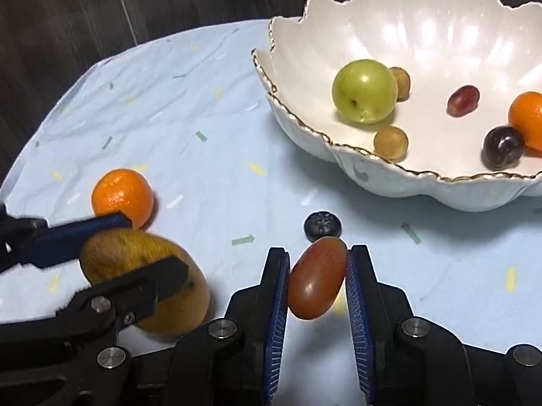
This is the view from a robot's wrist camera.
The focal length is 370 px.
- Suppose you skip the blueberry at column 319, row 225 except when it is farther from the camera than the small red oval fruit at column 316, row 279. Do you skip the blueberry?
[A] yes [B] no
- [B] no
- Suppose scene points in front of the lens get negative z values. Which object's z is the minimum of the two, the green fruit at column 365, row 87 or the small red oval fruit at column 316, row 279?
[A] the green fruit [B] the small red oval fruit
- [A] the green fruit
